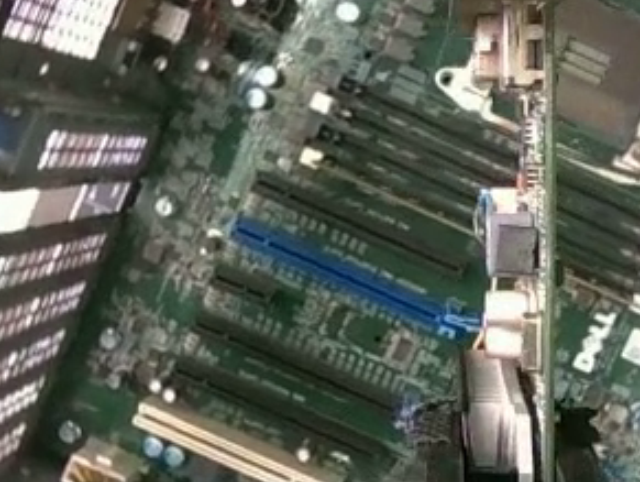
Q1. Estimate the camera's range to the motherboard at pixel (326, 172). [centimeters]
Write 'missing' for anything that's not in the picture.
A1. 34.6

